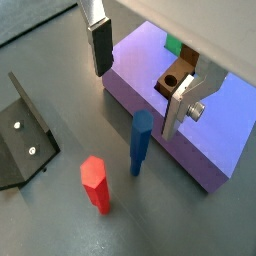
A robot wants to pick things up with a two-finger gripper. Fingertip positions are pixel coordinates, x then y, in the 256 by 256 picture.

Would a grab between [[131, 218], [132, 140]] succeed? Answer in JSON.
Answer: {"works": false, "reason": "finger_hits_object"}

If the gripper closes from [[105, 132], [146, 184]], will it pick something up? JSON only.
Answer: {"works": false, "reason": "slips"}

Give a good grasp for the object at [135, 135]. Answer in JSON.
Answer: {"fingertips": [[121, 135], [158, 146]]}

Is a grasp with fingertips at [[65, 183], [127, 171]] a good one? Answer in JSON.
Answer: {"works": true}

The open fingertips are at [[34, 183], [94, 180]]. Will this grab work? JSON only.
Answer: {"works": false, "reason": "finger_hits_object"}

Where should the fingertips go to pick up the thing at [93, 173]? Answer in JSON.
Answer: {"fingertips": [[77, 199], [117, 175]]}

